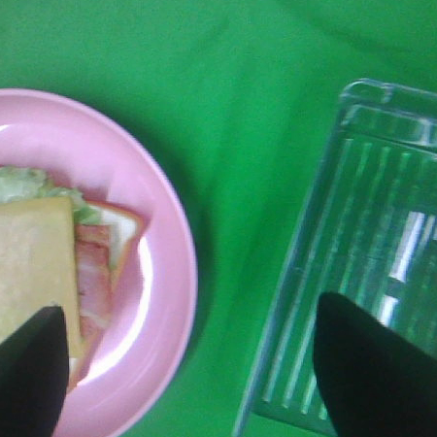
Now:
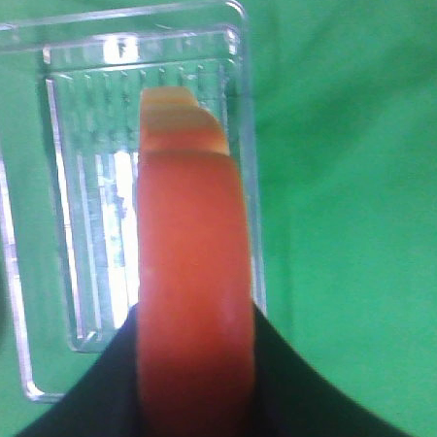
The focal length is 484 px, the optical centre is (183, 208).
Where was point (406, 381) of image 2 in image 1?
out of view
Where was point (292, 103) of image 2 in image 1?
out of view
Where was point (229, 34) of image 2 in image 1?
out of view
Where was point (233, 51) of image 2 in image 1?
out of view
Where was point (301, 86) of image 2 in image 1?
out of view
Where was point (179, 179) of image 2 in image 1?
out of view
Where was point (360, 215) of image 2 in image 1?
out of view
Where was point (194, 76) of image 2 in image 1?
out of view
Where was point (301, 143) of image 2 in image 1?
out of view
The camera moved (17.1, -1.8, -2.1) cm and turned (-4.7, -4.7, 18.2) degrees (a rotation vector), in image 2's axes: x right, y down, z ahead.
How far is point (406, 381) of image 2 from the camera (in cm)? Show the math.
Same point in image 1: out of view, so can't triangulate
Depth by eye ≈ 27.9 cm
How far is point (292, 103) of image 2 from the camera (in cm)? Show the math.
Same point in image 1: out of view, so can't triangulate
Depth by eye ≈ 26.7 cm
